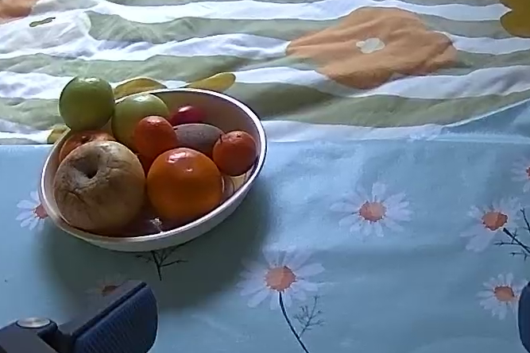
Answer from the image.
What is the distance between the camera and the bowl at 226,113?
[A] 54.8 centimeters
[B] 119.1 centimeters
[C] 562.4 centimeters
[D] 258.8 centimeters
[A] 54.8 centimeters
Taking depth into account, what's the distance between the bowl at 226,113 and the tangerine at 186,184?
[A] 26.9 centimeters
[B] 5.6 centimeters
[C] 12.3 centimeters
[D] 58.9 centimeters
[C] 12.3 centimeters
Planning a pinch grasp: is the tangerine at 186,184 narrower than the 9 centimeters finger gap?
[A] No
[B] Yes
[B] Yes
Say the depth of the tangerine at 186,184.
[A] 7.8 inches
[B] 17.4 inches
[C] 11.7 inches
[B] 17.4 inches
